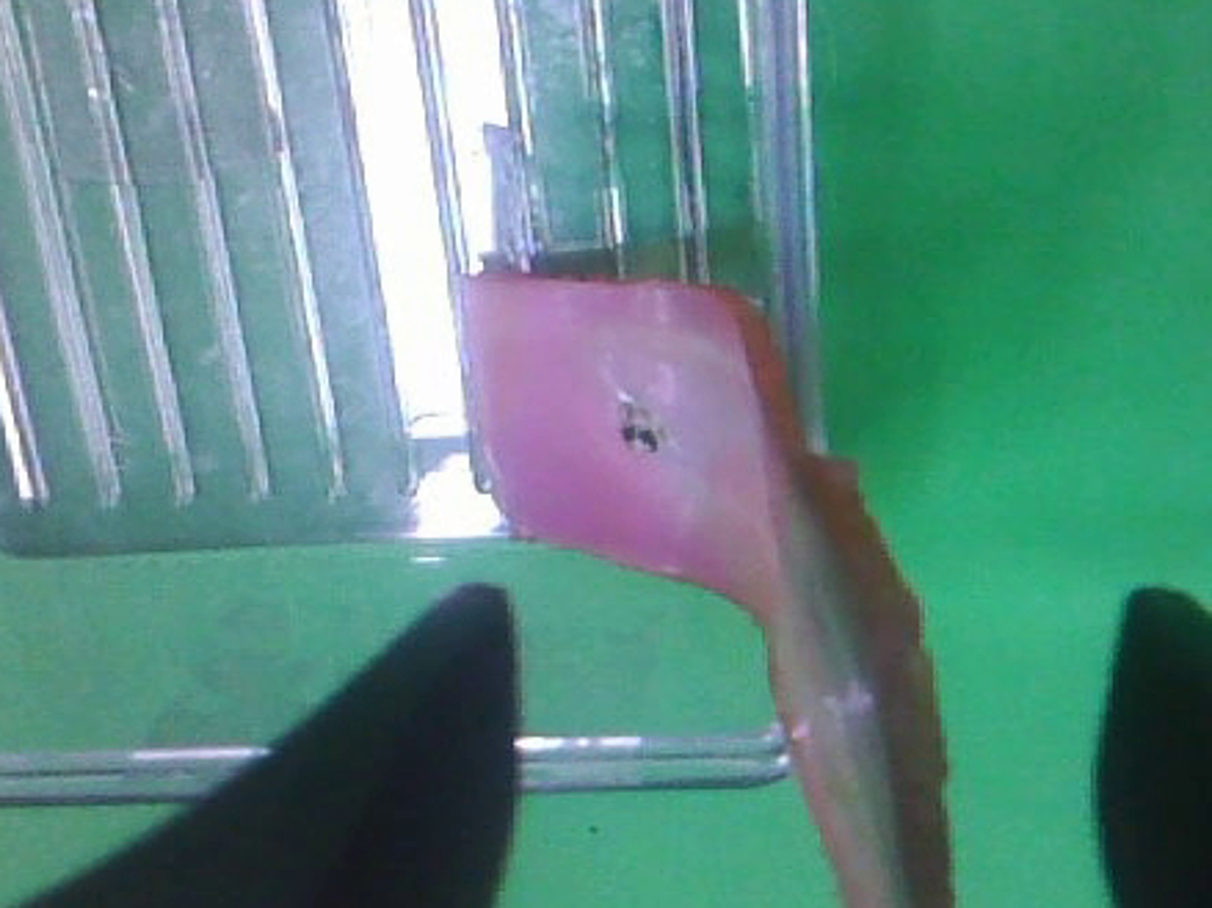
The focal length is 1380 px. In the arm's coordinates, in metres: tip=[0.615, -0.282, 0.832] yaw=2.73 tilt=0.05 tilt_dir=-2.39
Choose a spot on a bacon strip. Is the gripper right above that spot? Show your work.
Bacon strip: pixel (680, 451)
Going straight down, the gripper lands at: (794, 382)
Error right in the picture ≈ -0.015 m
Error up in the picture ≈ -0.005 m
Picture right, in the arm's axes = (cos(yaw), sin(yaw)) = (cos(2.73), sin(2.73)) = (-0.916, 0.400)
Picture up, in the arm's axes = (-sin(yaw), cos(yaw)) = (-0.400, -0.916)
Move = error right × picture right + error up × picture up = -0.015 × (-0.916, 0.400) + (-0.005) × (-0.400, -0.916) = (0.016, -0.001) m
New position = tip + move = (0.615, -0.282) + (0.016, -0.001) = (0.631, -0.283) m
Distance to move = √(0.016² + (-0.001)²) = 0.016 m
Lined up (within 0.02 m)? 0.016 < 0.02, so yes
